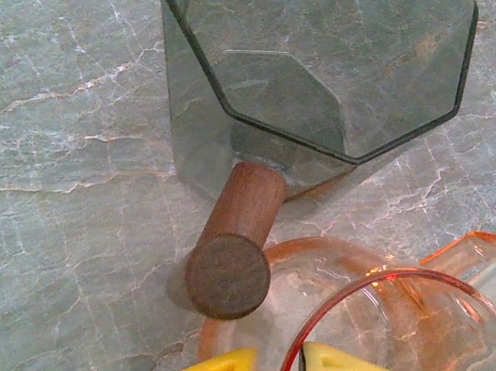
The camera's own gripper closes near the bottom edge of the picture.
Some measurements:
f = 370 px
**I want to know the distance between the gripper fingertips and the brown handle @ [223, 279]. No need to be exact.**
I estimate 3 centimetres.

